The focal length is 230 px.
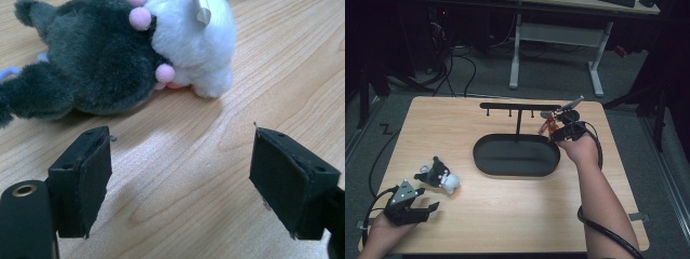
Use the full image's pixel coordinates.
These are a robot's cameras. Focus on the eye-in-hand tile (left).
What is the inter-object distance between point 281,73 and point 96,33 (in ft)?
0.405

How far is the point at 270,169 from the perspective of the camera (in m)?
0.084

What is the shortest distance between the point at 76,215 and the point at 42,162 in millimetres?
68

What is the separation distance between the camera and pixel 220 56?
0.118 m

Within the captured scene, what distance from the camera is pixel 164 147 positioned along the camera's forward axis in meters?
0.128

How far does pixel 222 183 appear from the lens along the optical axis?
11.9 centimetres

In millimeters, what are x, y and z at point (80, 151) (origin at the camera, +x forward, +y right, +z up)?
(75, -30, -7)

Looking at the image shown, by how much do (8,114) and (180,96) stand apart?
0.302ft

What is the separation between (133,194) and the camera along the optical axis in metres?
0.114

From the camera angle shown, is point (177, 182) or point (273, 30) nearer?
point (177, 182)

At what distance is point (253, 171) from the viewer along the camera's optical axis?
0.314ft

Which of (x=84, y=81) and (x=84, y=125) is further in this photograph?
(x=84, y=125)

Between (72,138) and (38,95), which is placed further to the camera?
(72,138)

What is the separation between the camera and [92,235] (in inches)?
4.07

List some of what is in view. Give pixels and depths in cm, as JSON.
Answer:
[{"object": "plush toy", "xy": [109, 59], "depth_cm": 10.5}]

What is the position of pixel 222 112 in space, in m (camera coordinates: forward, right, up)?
(0.143, 0.030, 0.010)

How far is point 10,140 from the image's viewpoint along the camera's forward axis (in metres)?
0.126

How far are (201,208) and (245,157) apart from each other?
38 millimetres
